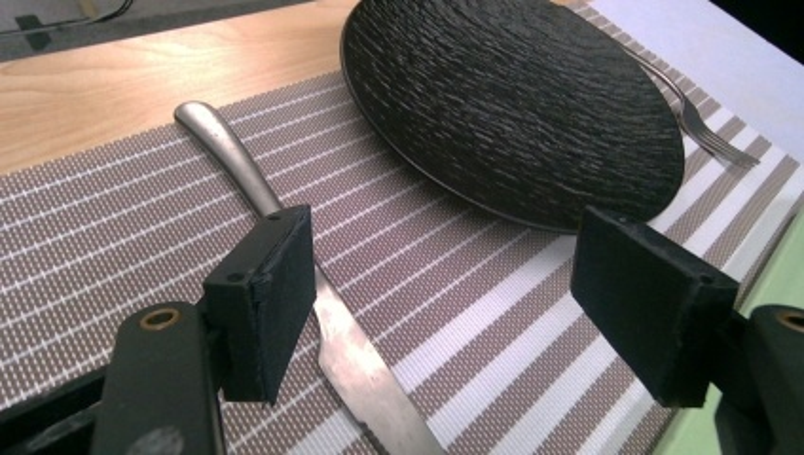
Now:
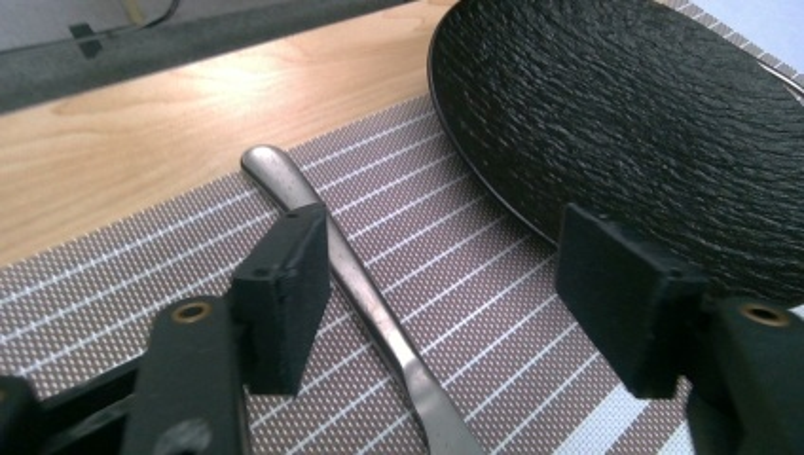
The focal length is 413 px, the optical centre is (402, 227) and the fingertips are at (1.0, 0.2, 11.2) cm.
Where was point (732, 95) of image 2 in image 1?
[606, 79]
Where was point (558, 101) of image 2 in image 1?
[458, 77]
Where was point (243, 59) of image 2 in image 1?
[184, 36]
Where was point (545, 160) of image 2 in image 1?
[440, 121]
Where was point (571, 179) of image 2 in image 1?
[461, 136]
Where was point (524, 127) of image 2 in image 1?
[424, 95]
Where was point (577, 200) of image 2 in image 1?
[463, 151]
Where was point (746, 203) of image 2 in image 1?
[604, 161]
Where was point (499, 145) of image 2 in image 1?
[399, 106]
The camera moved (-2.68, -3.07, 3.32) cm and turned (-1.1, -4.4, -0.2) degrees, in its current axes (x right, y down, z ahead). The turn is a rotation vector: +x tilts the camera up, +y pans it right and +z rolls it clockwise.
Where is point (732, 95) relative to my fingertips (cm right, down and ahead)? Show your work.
Same point in image 1: (606, 79)
Lens distortion: small
With the camera's turn undone = (606, 79) rotated by (1.1, 4.4, 0.2) degrees = (649, 64)
Parallax in x = 649 - 732 = -83 px
Pixels from centre = 649 - 402 = 247 px
Depth = (focal length * move right - pixels from centre * move ahead) / parallax = (413 * (-2.68) - 247 * 3.32) / (-83) = (-1106.84 - 820.04) / (-83) = -1926.88 / (-83) = 23.2 cm
Right of the camera: about 18.8 cm
Down from the camera: about -7.6 cm
Offset = (right, down, depth) - fingertips = (18.8, -7.6, 23.2) - (1.0, 0.2, 11.2) = (17.8, -7.8, 12.0) cm
Between the fingers? no
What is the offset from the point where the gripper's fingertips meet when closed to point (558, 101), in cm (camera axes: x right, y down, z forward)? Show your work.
Same point in image 1: (458, 77)
Lens distortion: small
With the camera's turn undone = (458, 77) rotated by (1.1, 4.4, 0.2) degrees = (492, 66)
Parallax in x = 492 - 558 = -66 px
Pixels from centre = 492 - 402 = 90 px
Depth = (focal length * move right - pixels from centre * move ahead) / parallax = (413 * (-2.68) - 90 * 3.32) / (-66) = (-1106.84 - 298.8) / (-66) = -1405.64 / (-66) = 21.3 cm
Right of the camera = (x - centre x) * depth / focal length = (558 - 402) * 21.3 / 413 = 8.0 cm
Down from the camera = (y - centre y) * depth / focal length = (101 - 227) * 21.3 / 413 = -6.5 cm
Offset = (right, down, depth) - fingertips = (8.0, -6.5, 21.3) - (1.0, 0.2, 11.2) = (7.0, -6.7, 10.1) cm
Between the fingers? no
